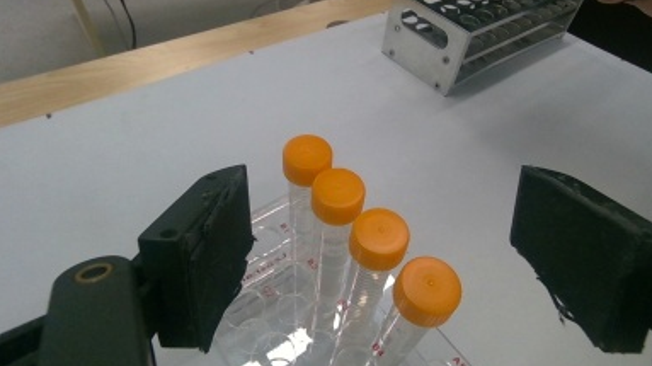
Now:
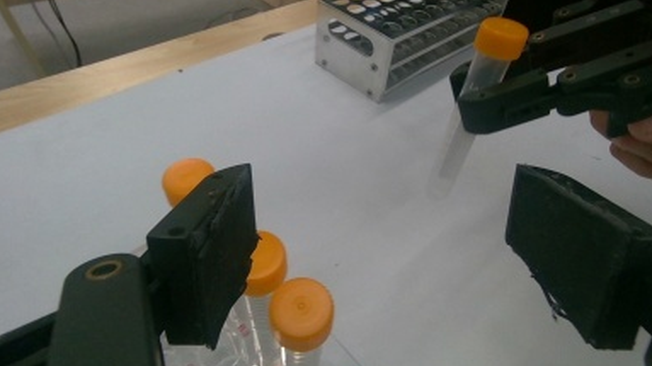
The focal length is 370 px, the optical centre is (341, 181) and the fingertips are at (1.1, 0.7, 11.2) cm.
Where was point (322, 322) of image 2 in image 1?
[451, 301]
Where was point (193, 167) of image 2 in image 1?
[312, 144]
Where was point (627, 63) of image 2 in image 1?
out of view
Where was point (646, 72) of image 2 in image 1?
out of view
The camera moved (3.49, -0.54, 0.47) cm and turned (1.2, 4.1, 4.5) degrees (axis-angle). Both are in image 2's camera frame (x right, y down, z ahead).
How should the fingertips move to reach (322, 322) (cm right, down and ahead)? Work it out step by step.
In image 1: (451, 301)
Lens distortion: small
Corrected for the turn = (451, 301) rotated by (-1.2, -4.1, -4.5) degrees = (433, 299)
Disparity in x = 433 − 322 = 111 px
Pixels from centre = 433 − 341 = 92 px
Depth = (focal length × move right − pixels from centre × move ahead) / disparity = (370 × 3.49 − 92 × 0.47) / 111 = (1291.3 − 43.24) / 111 = 1248.06 / 111 = 11.2 cm
Right of the camera = (x − centre x) × depth / focal length = (322 − 341) × 11.2 / 370 = -0.6 cm
Down from the camera = (y − centre y) × depth / focal length = (322 − 181) × 11.2 / 370 = 4.3 cm
From the fingertips = (right, down, depth) − fingertips = (-0.6, 4.3, 11.2) − (1.1, 0.7, 11.2) = (-1.7, 3.6, 0.0) cm
Between the fingers? no
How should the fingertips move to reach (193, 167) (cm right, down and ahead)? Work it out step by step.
In image 1: (312, 144)
Lens distortion: small
Corrected for the turn = (312, 144) rotated by (-1.2, -4.1, -4.5) degrees = (283, 155)
Disparity in x = 283 − 193 = 90 px
Pixels from centre = 283 − 341 = -58 px
Depth = (focal length × move right − pixels from centre × move ahead) / disparity = (370 × 3.49 − (-58) × 0.47) / 90 = (1291.3 − (-27.26)) / 90 = 1318.56 / 90 = 14.7 cm
Right of the camera = (x − centre x) × depth / focal length = (193 − 341) × 14.7 / 370 = -5.9 cm
Down from the camera = (y − centre y) × depth / focal length = (167 − 181) × 14.7 / 370 = -0.6 cm
From the fingertips = (right, down, depth) − fingertips = (-5.9, -0.6, 14.7) − (1.1, 0.7, 11.2) = (-7.0, -1.3, 3.5) cm
Between the fingers? no
